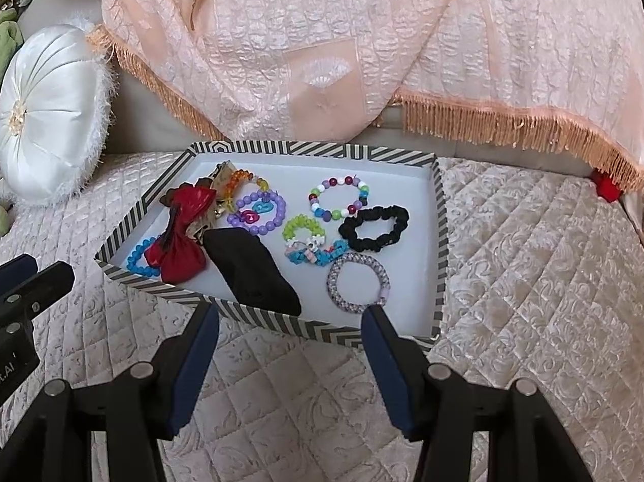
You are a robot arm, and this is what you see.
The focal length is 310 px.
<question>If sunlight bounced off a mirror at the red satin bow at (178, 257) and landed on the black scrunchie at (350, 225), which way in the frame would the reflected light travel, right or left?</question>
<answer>Right.</answer>
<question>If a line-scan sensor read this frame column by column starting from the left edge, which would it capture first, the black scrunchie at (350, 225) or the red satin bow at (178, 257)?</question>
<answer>The red satin bow.</answer>
